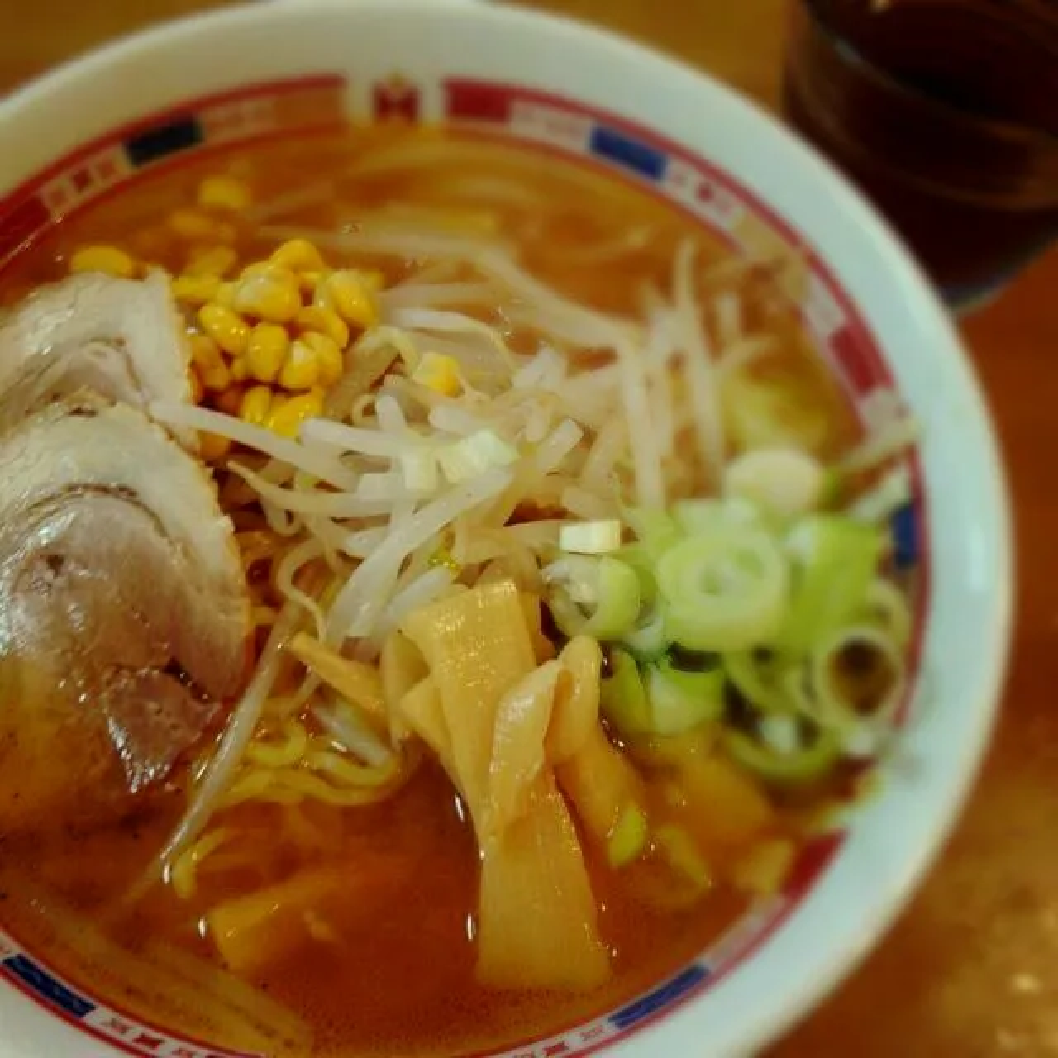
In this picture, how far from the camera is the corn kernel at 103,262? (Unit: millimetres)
317mm.

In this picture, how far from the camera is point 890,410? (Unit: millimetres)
289mm.

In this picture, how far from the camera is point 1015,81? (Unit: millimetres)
366mm.

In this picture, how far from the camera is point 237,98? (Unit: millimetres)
318mm.

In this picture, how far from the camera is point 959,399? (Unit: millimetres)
279mm.

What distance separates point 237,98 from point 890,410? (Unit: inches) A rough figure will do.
5in.

